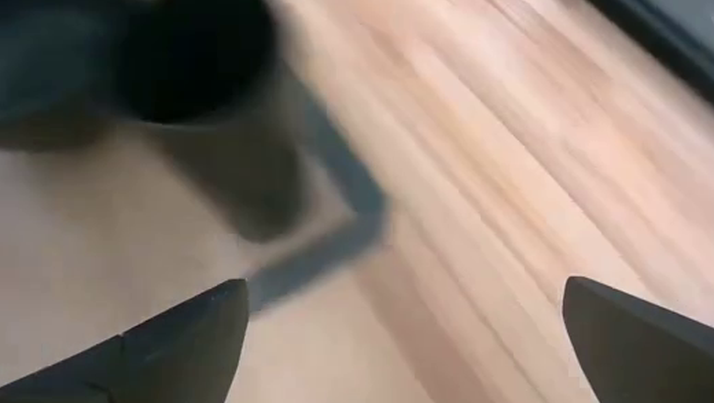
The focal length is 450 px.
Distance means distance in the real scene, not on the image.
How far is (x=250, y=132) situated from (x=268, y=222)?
0.286 feet

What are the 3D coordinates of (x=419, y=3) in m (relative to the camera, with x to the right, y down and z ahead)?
(0.050, -0.157, 0.361)

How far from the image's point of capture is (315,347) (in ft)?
0.81

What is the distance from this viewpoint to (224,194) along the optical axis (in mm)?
211

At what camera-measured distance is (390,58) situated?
0.34m

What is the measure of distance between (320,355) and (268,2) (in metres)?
0.18

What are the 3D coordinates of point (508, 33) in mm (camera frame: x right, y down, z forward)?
(117, -128, 345)

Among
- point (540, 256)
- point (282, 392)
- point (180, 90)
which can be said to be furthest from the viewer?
point (540, 256)

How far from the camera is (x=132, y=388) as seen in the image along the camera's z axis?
0.206ft

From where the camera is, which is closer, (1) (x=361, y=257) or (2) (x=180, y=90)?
(2) (x=180, y=90)

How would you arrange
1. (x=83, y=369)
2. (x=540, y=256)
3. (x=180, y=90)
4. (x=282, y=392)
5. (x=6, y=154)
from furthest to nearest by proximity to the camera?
(x=6, y=154) > (x=540, y=256) > (x=282, y=392) > (x=180, y=90) > (x=83, y=369)

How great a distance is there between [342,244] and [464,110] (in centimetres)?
13.0

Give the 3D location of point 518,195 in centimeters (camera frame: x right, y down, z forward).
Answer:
(10.3, -0.3, 28.4)

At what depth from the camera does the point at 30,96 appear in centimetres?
31.7

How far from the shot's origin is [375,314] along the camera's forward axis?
25.3 cm

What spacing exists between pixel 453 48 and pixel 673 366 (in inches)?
11.97

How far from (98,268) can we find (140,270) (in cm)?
2.6

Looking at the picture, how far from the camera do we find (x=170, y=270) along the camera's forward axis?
26.8 cm

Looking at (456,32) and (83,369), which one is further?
(456,32)

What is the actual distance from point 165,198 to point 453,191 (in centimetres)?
18.5

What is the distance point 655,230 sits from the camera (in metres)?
0.27

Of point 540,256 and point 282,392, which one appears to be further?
point 540,256

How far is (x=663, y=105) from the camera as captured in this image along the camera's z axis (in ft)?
1.03
